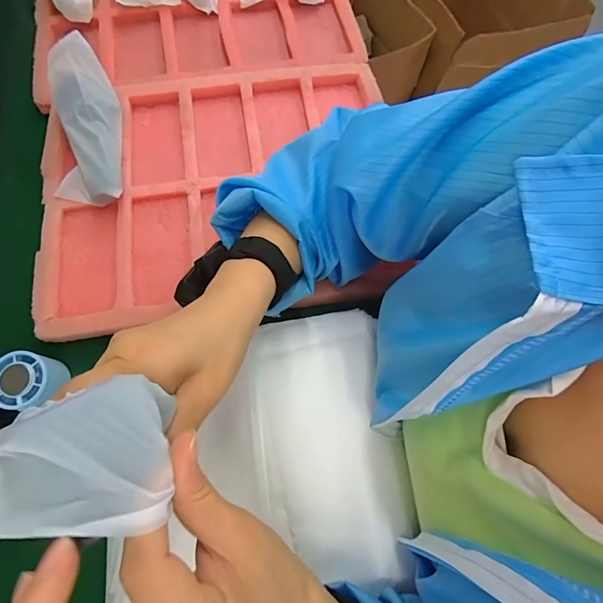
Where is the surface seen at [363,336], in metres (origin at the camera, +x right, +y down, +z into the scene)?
(0.060, 0.035, 0.396)

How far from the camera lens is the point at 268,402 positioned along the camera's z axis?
386mm

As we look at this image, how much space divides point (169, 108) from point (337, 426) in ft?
1.481

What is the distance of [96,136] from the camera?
1.428ft

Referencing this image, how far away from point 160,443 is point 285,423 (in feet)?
0.717

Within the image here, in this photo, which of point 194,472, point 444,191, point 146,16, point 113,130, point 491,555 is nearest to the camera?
point 194,472

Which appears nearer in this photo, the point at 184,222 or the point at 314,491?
the point at 314,491

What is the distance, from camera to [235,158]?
0.488 metres

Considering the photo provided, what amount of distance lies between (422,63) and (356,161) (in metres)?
0.969

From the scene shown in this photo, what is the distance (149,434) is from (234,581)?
0.071m

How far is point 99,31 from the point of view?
0.555 m

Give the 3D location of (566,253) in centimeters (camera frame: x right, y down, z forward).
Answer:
(11.7, -2.1, 18.6)

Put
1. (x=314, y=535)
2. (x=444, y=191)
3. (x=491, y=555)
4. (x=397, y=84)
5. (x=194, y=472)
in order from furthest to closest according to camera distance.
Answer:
(x=397, y=84), (x=314, y=535), (x=444, y=191), (x=491, y=555), (x=194, y=472)

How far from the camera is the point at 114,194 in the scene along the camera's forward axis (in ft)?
1.386

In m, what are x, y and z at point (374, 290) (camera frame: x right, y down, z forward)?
(0.077, -0.012, 0.435)

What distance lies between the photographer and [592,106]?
19.4 cm

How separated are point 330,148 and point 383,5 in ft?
3.457

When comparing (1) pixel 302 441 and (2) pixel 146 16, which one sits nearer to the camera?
(1) pixel 302 441

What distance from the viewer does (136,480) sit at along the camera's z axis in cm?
15.2

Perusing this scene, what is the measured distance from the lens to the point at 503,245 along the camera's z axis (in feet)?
0.746

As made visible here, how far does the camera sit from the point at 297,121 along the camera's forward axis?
0.530 meters

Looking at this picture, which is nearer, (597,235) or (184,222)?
(597,235)

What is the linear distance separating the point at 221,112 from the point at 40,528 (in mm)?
511
